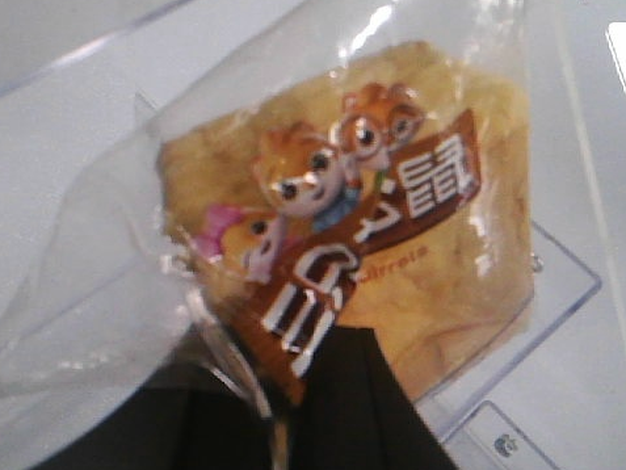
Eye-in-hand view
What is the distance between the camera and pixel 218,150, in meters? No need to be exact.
0.12 meters
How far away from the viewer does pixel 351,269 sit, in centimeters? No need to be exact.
11 centimeters
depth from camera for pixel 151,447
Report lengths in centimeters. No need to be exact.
8 centimeters
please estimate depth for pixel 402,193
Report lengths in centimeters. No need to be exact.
12 centimeters
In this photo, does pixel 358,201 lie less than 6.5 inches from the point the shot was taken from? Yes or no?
Yes
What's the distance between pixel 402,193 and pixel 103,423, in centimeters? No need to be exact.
7 centimeters
